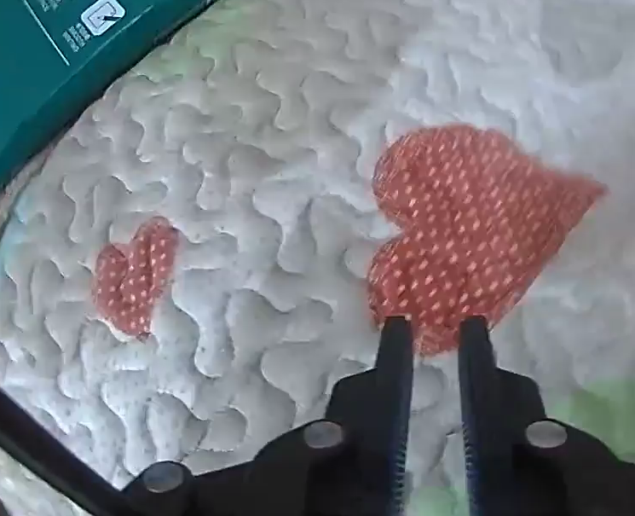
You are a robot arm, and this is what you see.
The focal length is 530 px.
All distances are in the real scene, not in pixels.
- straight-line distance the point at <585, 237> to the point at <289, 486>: 143 mm
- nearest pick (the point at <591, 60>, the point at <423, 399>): the point at <423, 399>
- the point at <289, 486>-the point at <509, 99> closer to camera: the point at <289, 486>
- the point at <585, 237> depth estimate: 169 mm
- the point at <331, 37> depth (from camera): 235 mm
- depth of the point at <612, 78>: 199 mm
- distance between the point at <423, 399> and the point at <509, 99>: 132 mm
